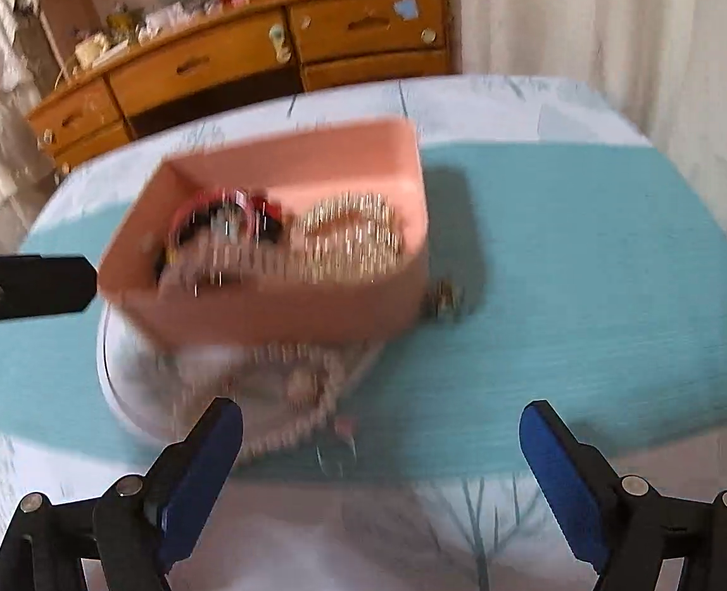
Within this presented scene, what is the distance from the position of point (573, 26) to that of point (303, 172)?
41.0 cm

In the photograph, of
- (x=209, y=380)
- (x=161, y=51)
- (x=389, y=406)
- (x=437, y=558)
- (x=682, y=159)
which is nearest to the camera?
(x=437, y=558)

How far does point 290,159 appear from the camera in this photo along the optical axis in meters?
0.242

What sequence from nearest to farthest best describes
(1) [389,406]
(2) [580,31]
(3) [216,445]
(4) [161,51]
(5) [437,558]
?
(3) [216,445] → (5) [437,558] → (1) [389,406] → (2) [580,31] → (4) [161,51]

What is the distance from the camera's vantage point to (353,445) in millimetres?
152

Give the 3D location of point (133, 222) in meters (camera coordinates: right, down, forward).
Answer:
(-0.141, -0.045, 0.206)

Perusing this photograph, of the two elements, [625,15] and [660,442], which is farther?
[625,15]

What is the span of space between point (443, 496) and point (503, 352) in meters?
0.070

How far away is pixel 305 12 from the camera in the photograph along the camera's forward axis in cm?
66.7

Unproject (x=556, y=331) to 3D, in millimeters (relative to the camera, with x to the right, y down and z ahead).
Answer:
(91, 17, 167)

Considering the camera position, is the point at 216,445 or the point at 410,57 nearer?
the point at 216,445

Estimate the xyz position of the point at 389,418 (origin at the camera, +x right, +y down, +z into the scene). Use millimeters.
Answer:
(11, 51, 157)

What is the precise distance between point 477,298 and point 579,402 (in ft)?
0.234

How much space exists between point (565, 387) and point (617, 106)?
34.5 centimetres

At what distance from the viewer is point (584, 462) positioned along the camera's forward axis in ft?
0.242

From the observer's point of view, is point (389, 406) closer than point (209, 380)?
Yes

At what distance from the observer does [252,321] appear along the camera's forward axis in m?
0.168

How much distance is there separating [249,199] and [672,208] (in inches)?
11.43

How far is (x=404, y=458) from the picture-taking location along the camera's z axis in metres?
0.145

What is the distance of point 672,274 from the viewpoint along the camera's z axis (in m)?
0.173

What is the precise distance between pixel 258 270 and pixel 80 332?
17.5cm

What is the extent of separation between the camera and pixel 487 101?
313mm

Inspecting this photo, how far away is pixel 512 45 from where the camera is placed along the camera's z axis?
1.493ft
